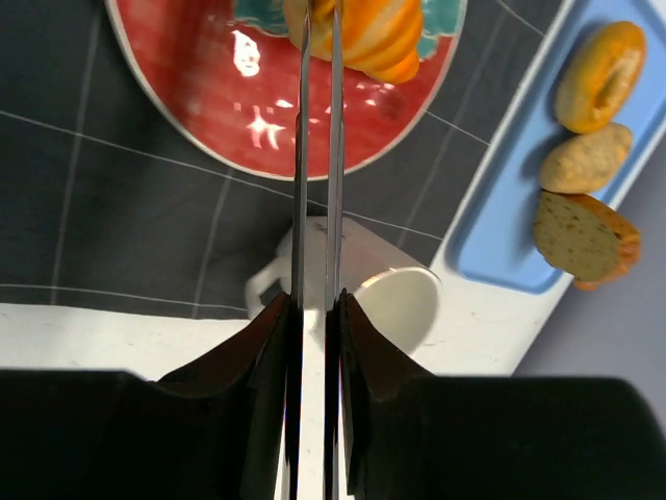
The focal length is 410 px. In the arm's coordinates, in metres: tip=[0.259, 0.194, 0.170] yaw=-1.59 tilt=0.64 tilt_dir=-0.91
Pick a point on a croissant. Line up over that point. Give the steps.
Croissant: at (380, 28)
Where the gripper would land: (206, 181)
Gap right in the picture ≈ 0.076 m
Gap up in the picture ≈ 0.088 m
Picture right, in the arm's axes = (cos(yaw), sin(yaw)) = (cos(-1.59), sin(-1.59)) = (-0.019, -1.000)
Picture up, in the arm's axes = (-sin(yaw), cos(yaw)) = (1.000, -0.019)
Move = gap right × picture right + gap up × picture up = 0.076 × (-0.019, -1.000) + 0.088 × (1.000, -0.019) = (0.087, -0.078) m
Target = tip + move = (0.259, 0.194) + (0.087, -0.078) = (0.346, 0.116) m
Length of the move = √(0.087² + (-0.078)²) = 0.117 m
Lined up to begin with (within 0.02 m)? 0.117 ≥ 0.02, so no
